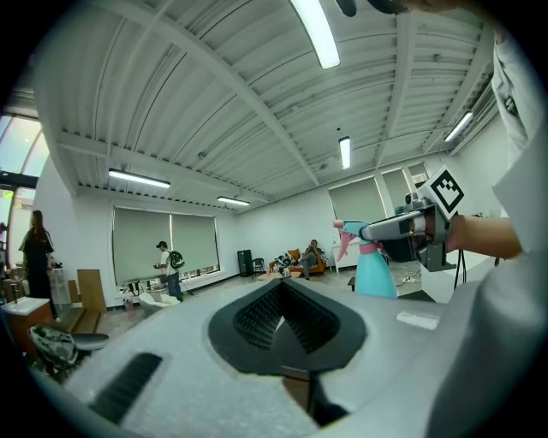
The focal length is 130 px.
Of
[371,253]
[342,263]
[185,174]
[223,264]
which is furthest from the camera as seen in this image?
[223,264]

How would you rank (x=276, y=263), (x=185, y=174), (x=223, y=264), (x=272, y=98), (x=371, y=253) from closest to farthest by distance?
(x=371, y=253) < (x=272, y=98) < (x=185, y=174) < (x=276, y=263) < (x=223, y=264)

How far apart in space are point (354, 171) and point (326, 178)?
0.906 metres

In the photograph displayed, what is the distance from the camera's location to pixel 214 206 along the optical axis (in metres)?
4.998

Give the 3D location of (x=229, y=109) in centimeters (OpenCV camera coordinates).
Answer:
(-64.7, -144.3, 136.4)

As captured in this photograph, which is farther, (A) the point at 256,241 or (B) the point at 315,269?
(A) the point at 256,241

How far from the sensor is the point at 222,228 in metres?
5.144

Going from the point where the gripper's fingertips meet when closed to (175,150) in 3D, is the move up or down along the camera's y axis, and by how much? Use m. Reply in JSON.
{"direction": "up", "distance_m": 1.207}

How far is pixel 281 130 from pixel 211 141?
1.169 m

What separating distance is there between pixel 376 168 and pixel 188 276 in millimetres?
7031

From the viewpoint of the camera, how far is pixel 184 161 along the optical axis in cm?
207.0

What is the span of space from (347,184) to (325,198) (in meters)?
0.886

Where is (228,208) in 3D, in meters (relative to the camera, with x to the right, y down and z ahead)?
(-2.238, -0.405, 5.623)

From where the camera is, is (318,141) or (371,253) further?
(318,141)

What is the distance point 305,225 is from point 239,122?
3.659 metres

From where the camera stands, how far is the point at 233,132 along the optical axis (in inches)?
69.18

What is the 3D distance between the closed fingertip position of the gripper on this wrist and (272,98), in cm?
200.4

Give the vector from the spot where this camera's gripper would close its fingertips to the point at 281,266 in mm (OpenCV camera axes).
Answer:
(104, 1510, 3833)

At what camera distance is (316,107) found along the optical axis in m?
1.516

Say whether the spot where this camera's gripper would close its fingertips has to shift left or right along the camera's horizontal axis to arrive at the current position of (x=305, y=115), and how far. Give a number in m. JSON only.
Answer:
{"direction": "right", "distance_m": 0.412}

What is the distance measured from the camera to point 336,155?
9.269 feet

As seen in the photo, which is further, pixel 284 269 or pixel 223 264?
pixel 223 264

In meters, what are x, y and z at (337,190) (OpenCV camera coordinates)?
(2.040, -0.918, 4.126)

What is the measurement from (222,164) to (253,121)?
1.229 m

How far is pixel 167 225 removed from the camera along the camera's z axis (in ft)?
11.234

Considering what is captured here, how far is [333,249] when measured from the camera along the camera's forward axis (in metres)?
3.479

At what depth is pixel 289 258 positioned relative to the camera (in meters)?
4.069
